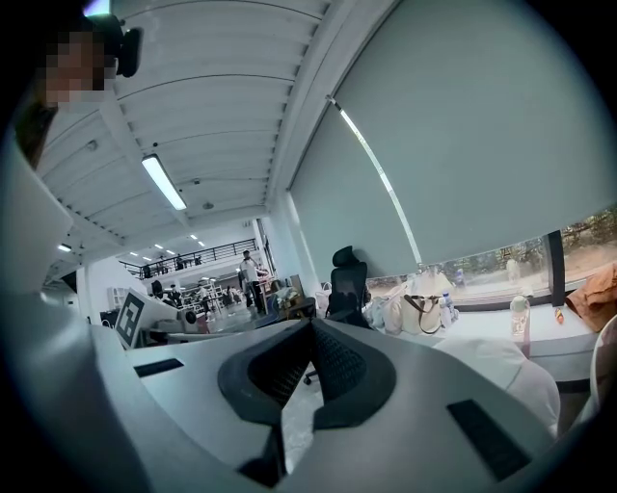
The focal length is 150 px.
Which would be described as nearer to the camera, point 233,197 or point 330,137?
point 330,137

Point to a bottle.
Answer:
[520,318]

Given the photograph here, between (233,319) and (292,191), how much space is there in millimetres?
3624

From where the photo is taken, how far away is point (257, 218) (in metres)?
3.434

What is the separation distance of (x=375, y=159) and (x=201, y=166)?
228.2 centimetres

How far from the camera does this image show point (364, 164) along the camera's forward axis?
1.068 m

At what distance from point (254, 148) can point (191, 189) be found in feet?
4.317

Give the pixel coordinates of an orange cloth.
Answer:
[594,295]

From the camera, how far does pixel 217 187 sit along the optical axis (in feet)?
7.339

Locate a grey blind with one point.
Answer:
(463,144)

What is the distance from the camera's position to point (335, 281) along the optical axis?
1505mm

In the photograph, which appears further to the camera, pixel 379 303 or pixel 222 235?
pixel 222 235

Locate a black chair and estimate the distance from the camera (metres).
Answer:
(347, 281), 1.323 metres

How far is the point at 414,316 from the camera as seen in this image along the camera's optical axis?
0.785 meters

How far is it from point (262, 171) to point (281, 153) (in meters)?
0.644

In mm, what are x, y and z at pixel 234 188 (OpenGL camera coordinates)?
(-1456, 1158, -2460)

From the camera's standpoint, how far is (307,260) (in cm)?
247.1

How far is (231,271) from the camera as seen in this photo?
4278mm

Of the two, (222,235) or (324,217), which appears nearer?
(324,217)

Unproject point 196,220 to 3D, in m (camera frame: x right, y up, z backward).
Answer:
(-2.593, 0.650, -2.738)

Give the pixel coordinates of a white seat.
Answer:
[501, 371]

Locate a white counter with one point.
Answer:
(477,325)

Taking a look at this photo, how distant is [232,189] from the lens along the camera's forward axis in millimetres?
2460
